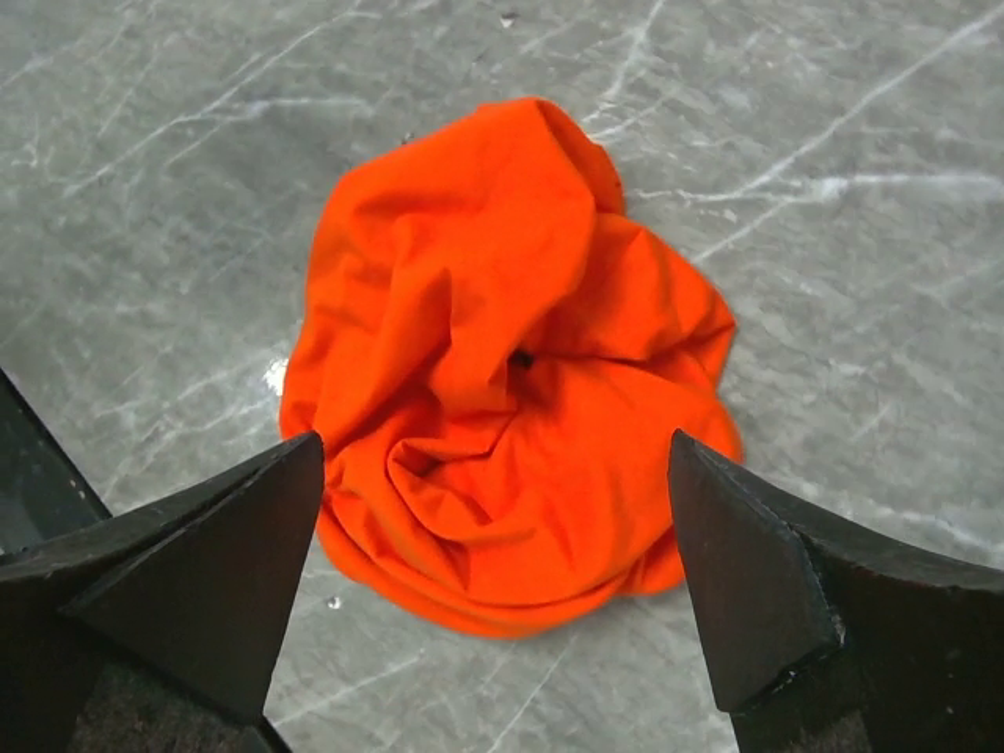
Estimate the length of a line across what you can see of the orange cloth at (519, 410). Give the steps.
Actual span ≈ 24.4 cm
Opposite edges: (423, 138), (590, 610)
Span in the image = sqrt((590 - 423)^2 + (610 - 138)^2) = 501 px
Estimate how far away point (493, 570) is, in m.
0.29
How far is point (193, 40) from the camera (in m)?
0.47
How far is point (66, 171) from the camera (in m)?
0.47
